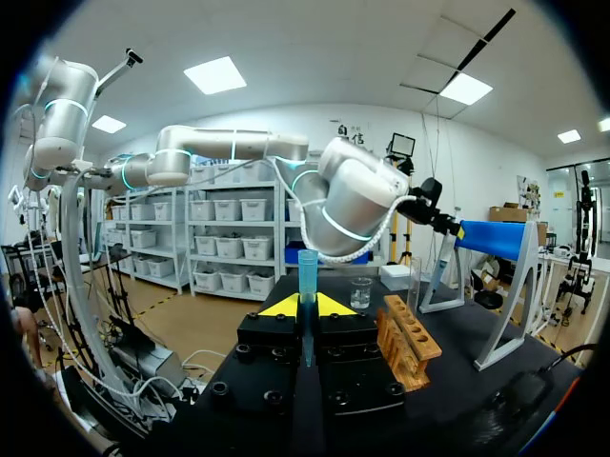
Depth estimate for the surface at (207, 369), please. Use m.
The surface at (207, 369) sits about 0.959 m away.

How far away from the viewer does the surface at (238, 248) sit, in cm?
Close to 213.9 cm.

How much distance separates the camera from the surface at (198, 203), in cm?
Around 211.0 cm.

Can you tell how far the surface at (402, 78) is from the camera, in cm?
Roughly 171.9 cm.

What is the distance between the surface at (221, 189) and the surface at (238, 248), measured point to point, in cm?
84.4 cm

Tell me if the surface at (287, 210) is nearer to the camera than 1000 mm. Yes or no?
No.

